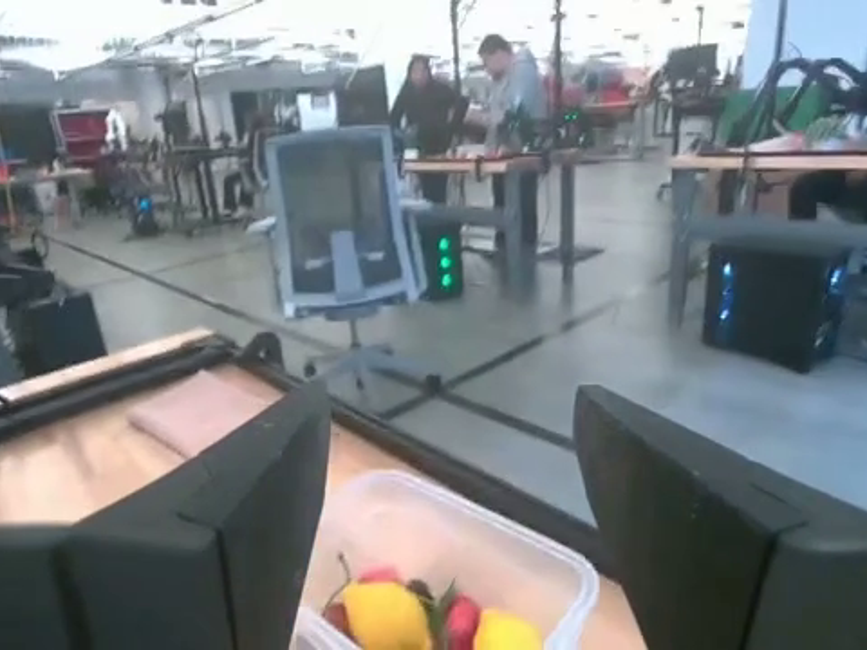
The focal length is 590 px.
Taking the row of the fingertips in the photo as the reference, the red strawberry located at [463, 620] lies below it.
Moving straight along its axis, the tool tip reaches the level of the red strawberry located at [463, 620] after 16.6 cm.
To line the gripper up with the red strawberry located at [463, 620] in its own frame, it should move 2.9 cm right and 23.0 cm down.
